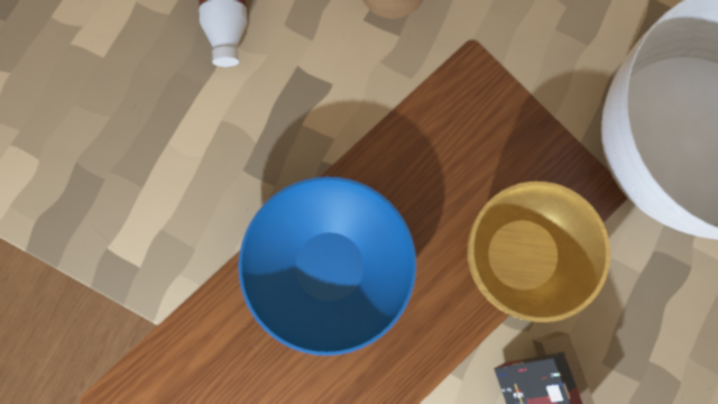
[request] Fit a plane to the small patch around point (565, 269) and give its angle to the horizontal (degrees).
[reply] Around 50 degrees.
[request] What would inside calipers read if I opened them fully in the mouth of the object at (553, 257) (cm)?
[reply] Around 13.9 cm.
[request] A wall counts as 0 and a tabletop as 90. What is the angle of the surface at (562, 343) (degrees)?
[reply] Around 89 degrees.
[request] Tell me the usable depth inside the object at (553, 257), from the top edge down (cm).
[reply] Around 7.2 cm.
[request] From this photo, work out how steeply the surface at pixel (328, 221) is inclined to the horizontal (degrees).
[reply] Around 35 degrees.
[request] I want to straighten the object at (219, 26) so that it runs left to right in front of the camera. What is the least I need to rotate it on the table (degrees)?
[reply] Around 85 degrees.
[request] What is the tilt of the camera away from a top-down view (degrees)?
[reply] Around 8 degrees.
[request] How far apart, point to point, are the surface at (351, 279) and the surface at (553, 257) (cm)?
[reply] Around 23.5 cm.
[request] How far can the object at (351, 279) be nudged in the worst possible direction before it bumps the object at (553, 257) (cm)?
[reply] Around 5.6 cm.
